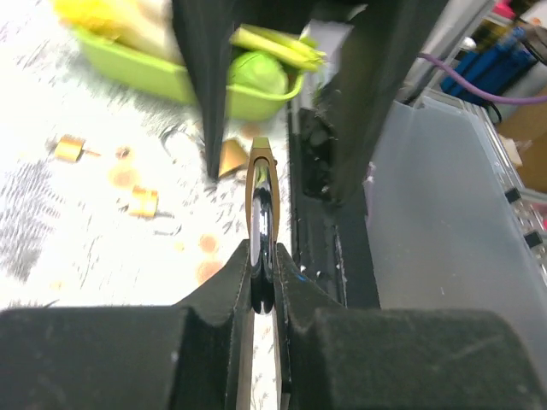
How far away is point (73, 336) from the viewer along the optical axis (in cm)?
3.2

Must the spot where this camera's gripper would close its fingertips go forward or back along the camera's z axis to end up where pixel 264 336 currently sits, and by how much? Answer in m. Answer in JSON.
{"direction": "forward", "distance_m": 0.242}

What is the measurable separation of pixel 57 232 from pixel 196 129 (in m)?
0.25

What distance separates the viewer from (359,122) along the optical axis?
12.7 centimetres

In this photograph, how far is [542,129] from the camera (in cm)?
185.7

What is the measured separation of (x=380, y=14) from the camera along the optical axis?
4.59 inches

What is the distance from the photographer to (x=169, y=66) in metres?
0.46

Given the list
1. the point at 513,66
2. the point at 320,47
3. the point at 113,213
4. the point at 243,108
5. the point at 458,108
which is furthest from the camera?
the point at 513,66

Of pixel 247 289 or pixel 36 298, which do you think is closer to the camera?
pixel 247 289

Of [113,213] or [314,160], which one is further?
[314,160]

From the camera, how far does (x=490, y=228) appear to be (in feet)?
2.12

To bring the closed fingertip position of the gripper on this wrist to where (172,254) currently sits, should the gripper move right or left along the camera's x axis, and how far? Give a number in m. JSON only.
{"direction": "left", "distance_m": 0.113}

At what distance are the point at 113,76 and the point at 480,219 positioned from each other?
702 mm

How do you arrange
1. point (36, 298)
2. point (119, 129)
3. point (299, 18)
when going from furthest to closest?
1. point (119, 129)
2. point (36, 298)
3. point (299, 18)

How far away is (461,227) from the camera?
0.62 meters

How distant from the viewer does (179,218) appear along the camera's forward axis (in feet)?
1.43

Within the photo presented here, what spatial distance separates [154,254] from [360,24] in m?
0.34

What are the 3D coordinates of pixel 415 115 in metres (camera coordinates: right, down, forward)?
(0.344, -0.214, 0.770)

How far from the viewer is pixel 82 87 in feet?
1.61

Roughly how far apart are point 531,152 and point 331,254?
2.00 meters

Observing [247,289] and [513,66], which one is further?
[513,66]

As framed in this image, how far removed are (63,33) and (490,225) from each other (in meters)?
0.84

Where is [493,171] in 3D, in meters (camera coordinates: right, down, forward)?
(0.520, -0.085, 0.760)

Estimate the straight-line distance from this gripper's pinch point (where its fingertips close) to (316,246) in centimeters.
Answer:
34.7

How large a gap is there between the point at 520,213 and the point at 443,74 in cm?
35.0

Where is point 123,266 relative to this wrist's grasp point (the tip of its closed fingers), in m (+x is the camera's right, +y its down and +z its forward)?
(-0.162, 0.048, 0.230)

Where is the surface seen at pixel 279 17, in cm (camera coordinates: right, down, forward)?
(0.5, -8.4, 14.7)
